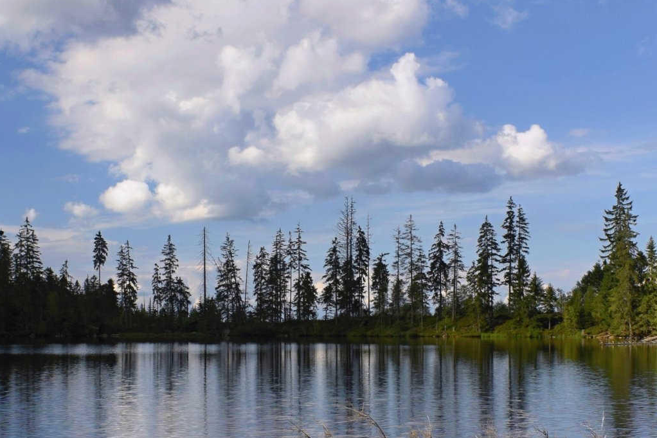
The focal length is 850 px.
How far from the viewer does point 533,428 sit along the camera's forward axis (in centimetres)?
3082

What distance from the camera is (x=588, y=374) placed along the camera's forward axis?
5645 centimetres

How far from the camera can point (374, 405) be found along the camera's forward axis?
127 feet

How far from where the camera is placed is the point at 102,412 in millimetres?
36051

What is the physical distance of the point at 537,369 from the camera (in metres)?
61.4

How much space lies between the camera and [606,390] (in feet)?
150

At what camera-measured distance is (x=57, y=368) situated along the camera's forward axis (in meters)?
61.7

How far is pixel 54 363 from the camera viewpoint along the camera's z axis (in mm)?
68906

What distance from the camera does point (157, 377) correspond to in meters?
56.5
